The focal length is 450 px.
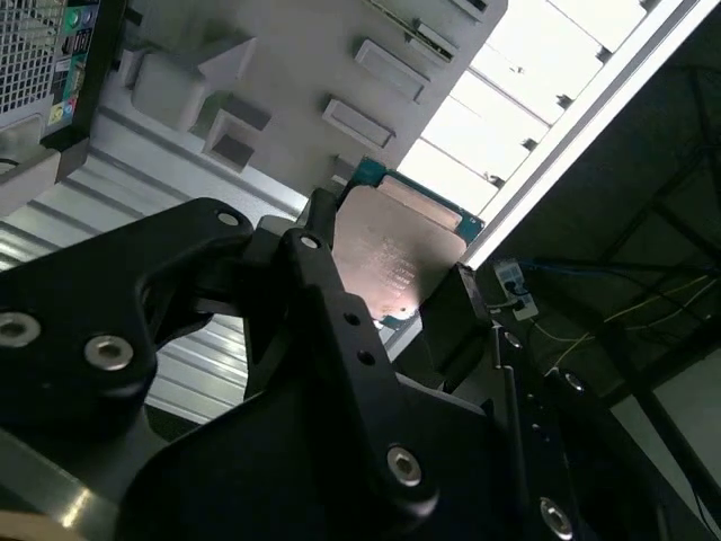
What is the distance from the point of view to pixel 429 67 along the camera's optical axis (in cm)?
32.9

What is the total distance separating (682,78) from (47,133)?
4.307ft

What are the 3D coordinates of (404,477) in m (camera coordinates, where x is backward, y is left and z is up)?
(-0.059, -0.006, -0.028)

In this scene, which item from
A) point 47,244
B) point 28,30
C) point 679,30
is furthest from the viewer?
point 47,244

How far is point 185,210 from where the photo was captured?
3.86 inches

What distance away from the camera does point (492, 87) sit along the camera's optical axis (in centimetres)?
34.4

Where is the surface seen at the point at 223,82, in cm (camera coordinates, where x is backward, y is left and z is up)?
(-29.8, 9.1, 12.5)

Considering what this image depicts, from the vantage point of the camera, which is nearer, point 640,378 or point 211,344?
point 211,344

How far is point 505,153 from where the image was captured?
0.37 m

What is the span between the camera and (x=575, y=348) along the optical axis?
61.45 inches

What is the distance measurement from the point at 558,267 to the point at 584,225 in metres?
0.14

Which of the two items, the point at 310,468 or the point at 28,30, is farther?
the point at 28,30

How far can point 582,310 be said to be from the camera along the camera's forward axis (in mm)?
1453

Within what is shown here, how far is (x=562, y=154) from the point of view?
36.9 cm

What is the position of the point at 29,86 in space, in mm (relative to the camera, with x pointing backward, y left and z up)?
(-274, 204, 113)

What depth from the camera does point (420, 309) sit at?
0.512ft

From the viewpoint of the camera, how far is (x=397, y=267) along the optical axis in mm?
147

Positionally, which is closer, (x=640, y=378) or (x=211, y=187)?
(x=211, y=187)

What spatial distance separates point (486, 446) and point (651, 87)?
1310mm

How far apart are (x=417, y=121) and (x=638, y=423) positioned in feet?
5.58

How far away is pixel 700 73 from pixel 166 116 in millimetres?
1317

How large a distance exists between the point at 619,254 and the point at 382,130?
125.3 cm

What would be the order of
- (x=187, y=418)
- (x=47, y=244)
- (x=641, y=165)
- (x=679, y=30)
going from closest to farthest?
(x=679, y=30)
(x=47, y=244)
(x=187, y=418)
(x=641, y=165)
